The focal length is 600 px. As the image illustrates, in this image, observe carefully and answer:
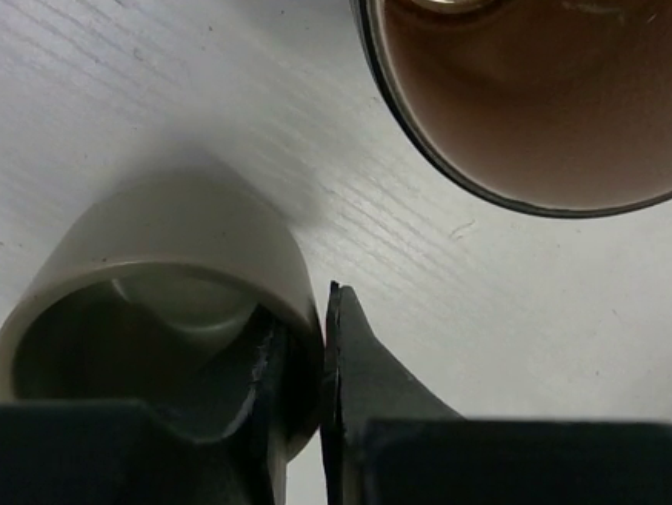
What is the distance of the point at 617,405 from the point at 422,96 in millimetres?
186

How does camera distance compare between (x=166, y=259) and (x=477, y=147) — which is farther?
(x=166, y=259)

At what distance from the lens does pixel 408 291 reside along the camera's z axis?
184 mm

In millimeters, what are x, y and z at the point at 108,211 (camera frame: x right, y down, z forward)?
(-47, -8, 124)

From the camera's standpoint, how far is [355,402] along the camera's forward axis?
0.266ft

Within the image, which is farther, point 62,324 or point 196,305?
point 196,305

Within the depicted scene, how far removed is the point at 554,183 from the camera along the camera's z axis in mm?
82

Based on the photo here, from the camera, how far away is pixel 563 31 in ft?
0.378

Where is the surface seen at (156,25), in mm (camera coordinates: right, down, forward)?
(-42, -52, 137)

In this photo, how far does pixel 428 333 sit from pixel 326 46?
96 millimetres

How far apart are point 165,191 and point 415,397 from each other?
7.5cm

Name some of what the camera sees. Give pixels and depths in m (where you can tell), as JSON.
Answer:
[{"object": "dark brown-black cup", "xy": [595, 42], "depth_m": 0.107}, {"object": "upright olive-grey cup", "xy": [159, 273]}]

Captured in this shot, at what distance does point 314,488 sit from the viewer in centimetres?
22.4

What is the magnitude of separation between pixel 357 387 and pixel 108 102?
0.323 feet

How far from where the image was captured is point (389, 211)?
0.169 metres

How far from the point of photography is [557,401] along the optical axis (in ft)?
0.710

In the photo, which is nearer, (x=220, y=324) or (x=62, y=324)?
(x=62, y=324)

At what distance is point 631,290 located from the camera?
0.638ft
